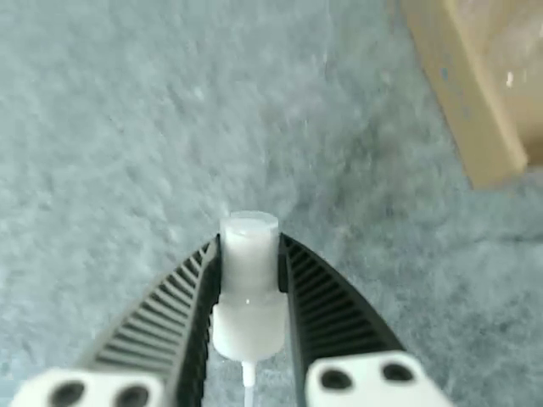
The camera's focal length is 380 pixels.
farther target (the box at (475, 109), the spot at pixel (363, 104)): The spot at pixel (363, 104).
